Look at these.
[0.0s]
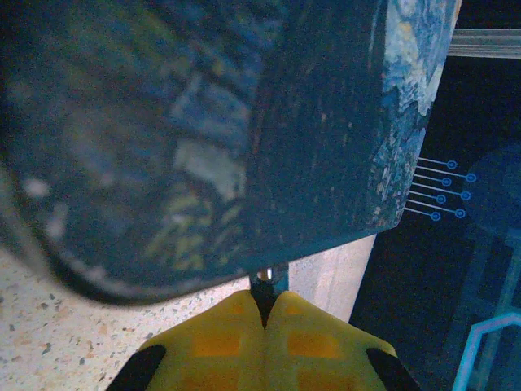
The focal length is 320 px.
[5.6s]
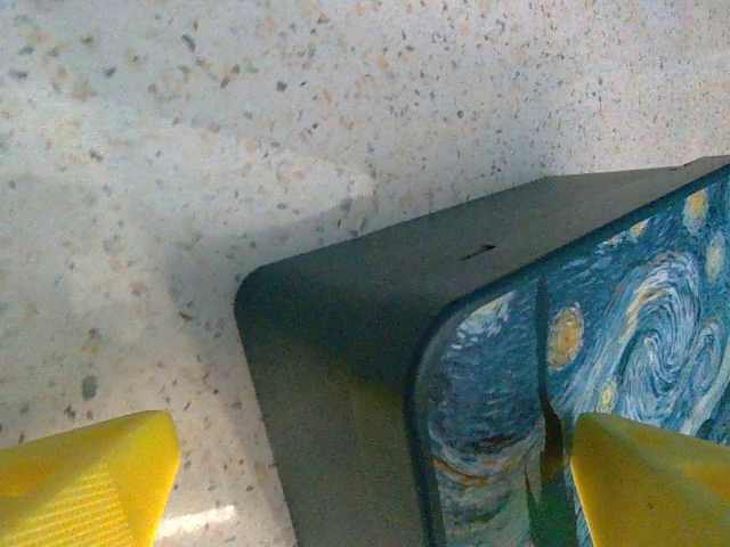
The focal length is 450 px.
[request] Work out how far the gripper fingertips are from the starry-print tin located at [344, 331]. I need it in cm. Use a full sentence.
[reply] The gap from the gripper tips to the starry-print tin located at [344, 331] is around 2.7 centimetres.
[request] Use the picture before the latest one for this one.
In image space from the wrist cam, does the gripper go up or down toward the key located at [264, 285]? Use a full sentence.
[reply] For pointing at the key located at [264, 285], the required shift in the wrist image is up.
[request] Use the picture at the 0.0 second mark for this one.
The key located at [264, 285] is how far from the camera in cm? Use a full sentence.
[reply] The depth of the key located at [264, 285] is 8.5 centimetres.
